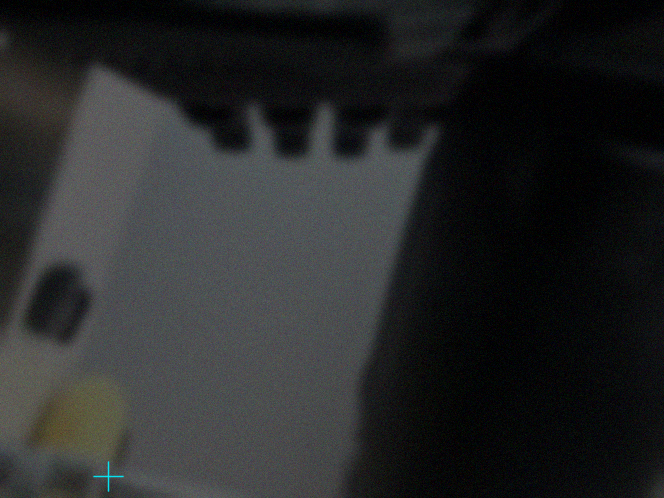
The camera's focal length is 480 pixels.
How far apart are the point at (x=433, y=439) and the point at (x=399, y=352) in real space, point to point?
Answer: 11 mm
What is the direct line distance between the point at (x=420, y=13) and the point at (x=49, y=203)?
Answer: 481 mm
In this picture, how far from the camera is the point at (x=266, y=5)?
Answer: 47 mm
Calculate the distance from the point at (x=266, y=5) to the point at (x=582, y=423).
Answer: 54 mm
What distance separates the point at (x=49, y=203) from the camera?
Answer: 440 mm
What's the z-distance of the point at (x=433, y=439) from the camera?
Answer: 59 mm
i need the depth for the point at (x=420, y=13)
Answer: 49 mm
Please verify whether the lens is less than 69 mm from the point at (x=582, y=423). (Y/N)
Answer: Y
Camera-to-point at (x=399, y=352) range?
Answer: 62 mm
